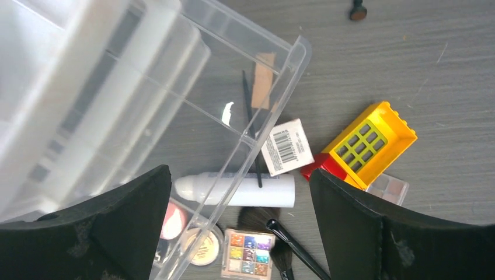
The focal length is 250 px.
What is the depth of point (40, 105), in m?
0.147
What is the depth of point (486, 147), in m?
0.337
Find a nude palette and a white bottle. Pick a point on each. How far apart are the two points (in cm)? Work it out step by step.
Nude palette: at (246, 265), depth ≈ 35.9 cm
White bottle: at (274, 195), depth ≈ 31.5 cm
Difference across the image ≈ 11.4 cm
Depth difference = 35.9 − 31.5 = 4.4 cm
Total distance = √(difference across the image² + depth difference²) = √(11.4² + 4.4²) = 12.2 cm
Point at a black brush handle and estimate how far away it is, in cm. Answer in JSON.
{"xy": [274, 227], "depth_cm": 35.0}
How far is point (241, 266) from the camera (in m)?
0.360
